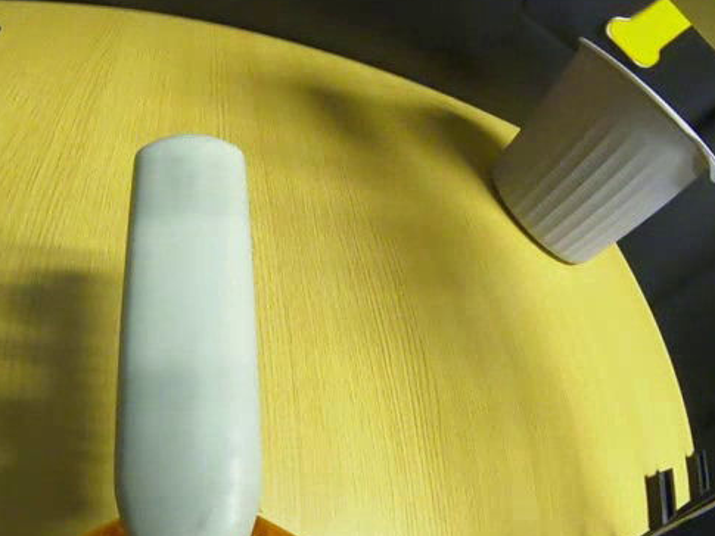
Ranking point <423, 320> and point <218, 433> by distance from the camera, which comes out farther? Point <423, 320> is the farther one.
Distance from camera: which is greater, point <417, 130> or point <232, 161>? The farther one is point <417, 130>.
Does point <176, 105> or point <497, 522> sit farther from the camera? point <176, 105>
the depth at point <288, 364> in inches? That's 10.6 in.
